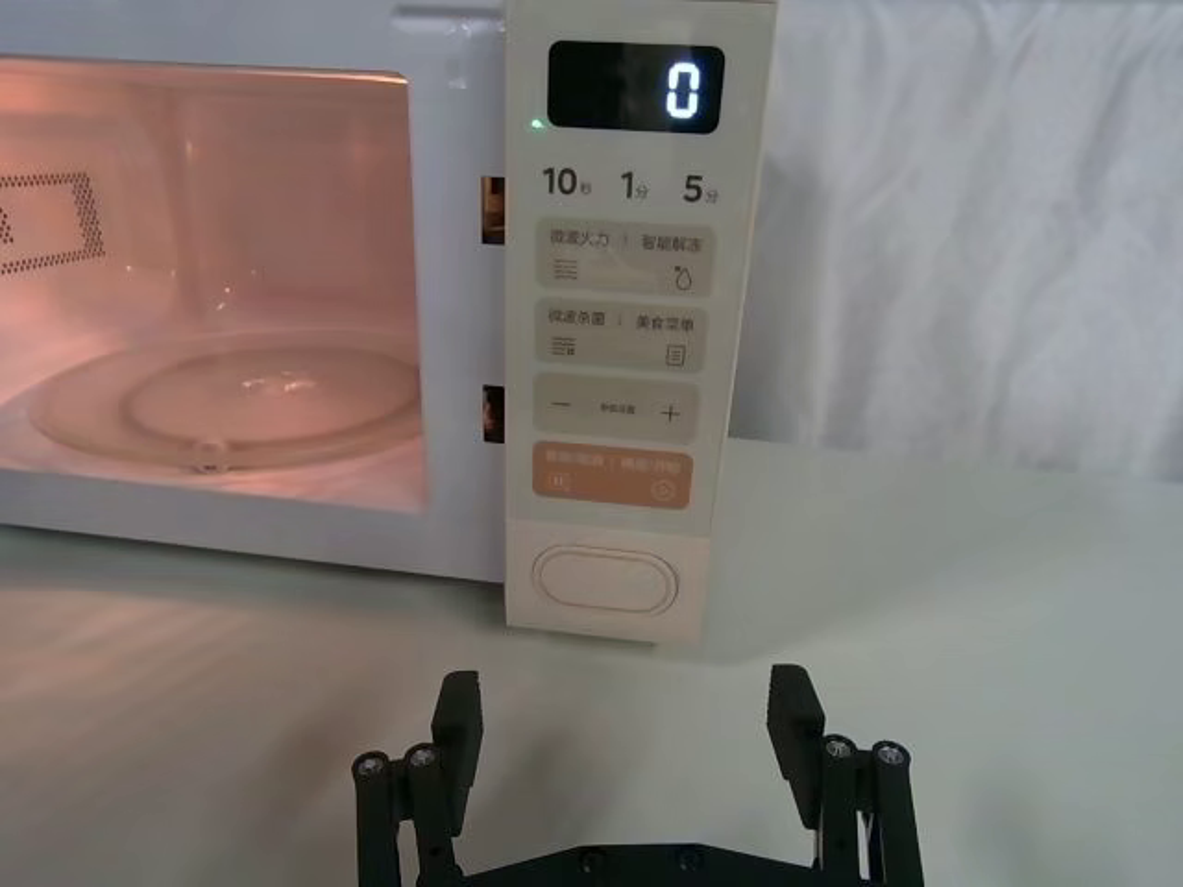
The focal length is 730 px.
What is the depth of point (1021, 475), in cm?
50.3
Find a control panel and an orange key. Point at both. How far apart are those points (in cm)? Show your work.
Control panel: at (601, 581), depth ≈ 28.9 cm
Orange key: at (612, 475), depth ≈ 27.0 cm
Gap across the image ≈ 4.3 cm
Depth gap = 28.9 - 27.0 = 1.9 cm
Total distance = √(gap across the image² + depth gap²) = √(4.3² + 1.9²) = 4.7 cm
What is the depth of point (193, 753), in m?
0.252
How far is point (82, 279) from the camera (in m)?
0.489
